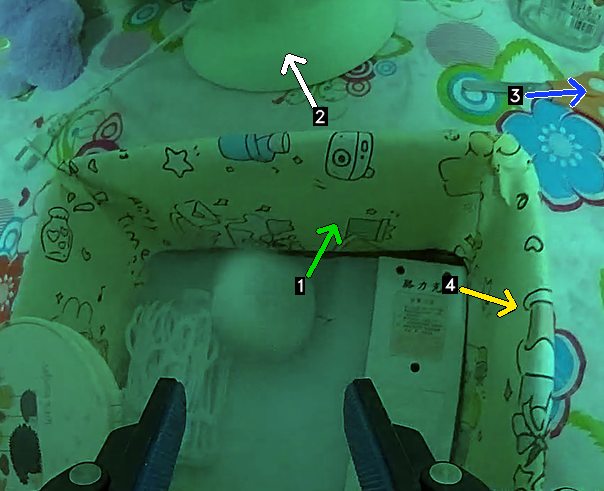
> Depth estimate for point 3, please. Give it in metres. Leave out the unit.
0.258
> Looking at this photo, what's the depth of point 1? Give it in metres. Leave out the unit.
0.193
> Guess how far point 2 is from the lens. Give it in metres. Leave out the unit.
0.295
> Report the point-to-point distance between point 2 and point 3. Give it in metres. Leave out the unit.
0.220
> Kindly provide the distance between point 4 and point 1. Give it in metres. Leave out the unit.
0.088
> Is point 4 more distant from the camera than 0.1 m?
Yes
